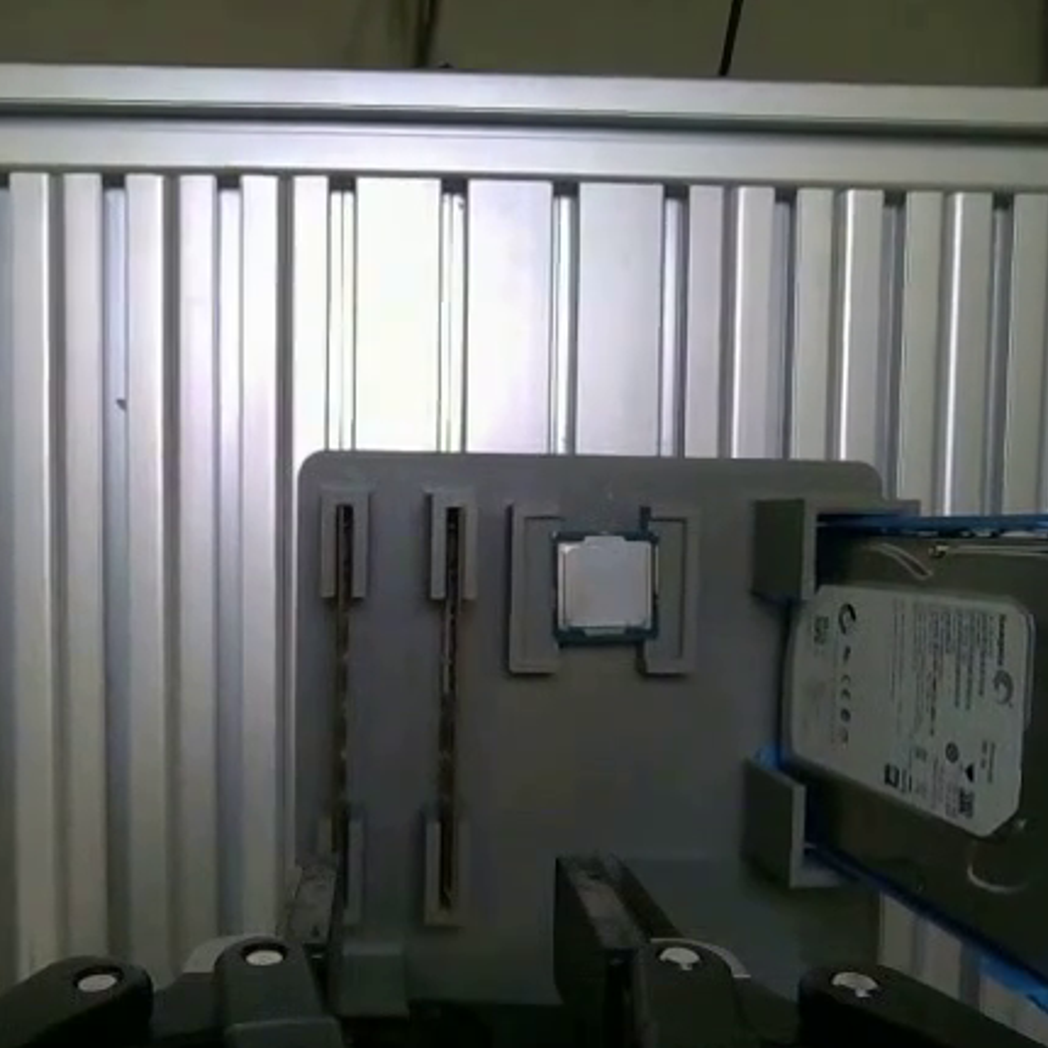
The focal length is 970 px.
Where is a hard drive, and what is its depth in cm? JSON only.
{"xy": [968, 715], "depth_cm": 24.0}
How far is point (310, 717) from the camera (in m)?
0.34
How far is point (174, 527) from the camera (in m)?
0.34
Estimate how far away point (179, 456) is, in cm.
33.7
